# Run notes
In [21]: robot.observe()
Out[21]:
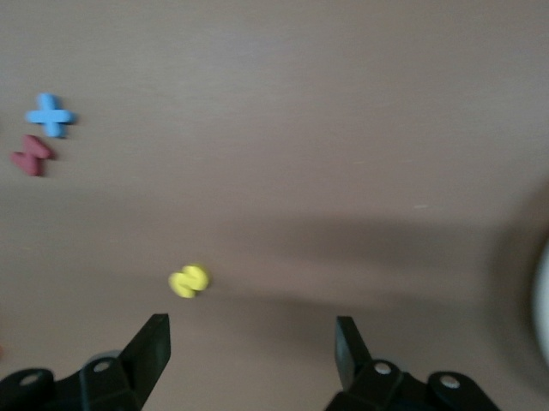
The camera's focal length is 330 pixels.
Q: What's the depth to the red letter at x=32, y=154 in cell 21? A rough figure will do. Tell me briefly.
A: 24 centimetres.
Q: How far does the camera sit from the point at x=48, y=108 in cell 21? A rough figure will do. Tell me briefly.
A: Approximately 23 centimetres.
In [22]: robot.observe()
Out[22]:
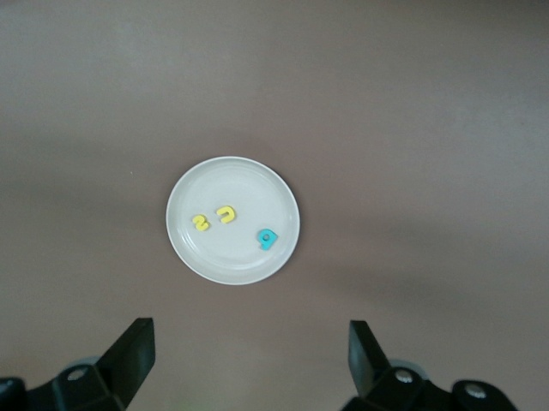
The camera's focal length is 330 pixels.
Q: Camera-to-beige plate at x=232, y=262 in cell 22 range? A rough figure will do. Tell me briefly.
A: Depth: 53 centimetres.
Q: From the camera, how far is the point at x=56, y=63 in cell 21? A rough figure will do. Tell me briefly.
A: Roughly 24 centimetres.
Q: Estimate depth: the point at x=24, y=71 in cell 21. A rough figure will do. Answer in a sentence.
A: That's 24 centimetres.
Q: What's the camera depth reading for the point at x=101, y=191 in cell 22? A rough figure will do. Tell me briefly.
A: Around 52 centimetres.
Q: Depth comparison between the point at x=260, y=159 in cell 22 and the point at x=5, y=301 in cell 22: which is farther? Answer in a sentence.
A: The point at x=5, y=301 in cell 22 lies farther out.
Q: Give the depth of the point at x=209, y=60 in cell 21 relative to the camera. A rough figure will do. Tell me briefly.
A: Maybe 23 centimetres.
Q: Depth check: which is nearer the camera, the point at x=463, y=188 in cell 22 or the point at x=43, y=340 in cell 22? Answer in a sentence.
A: It's the point at x=463, y=188 in cell 22.
